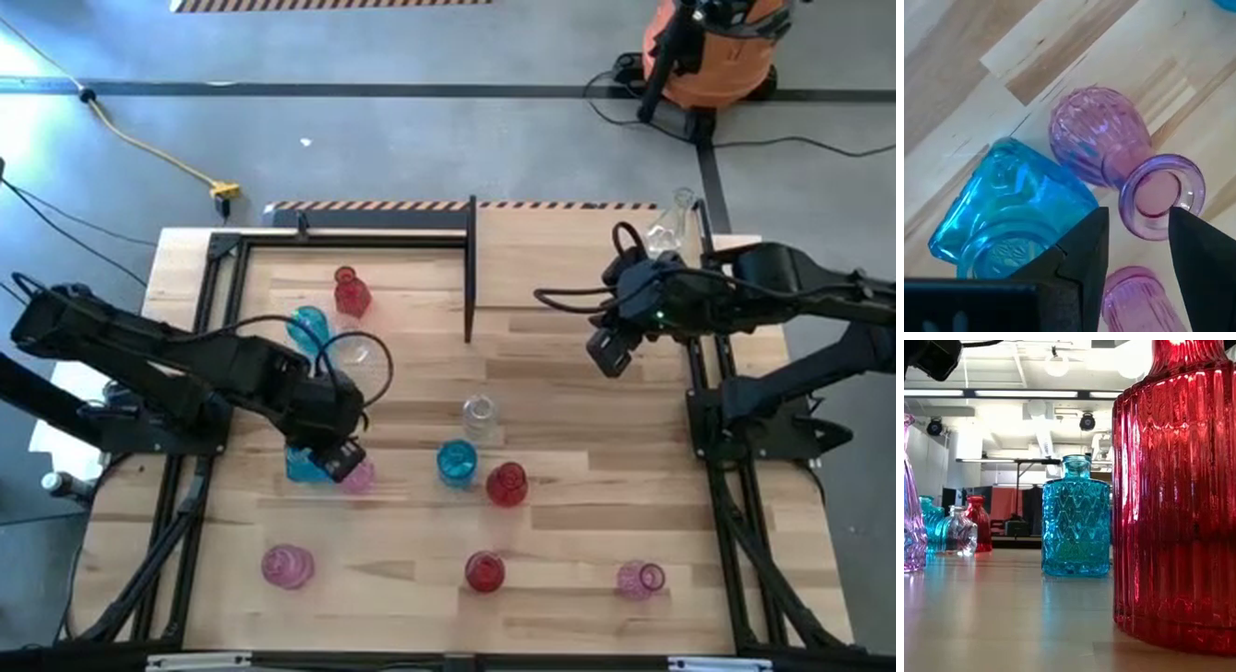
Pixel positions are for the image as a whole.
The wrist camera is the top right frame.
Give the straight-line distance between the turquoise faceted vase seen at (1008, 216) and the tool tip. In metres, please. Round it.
0.06 metres
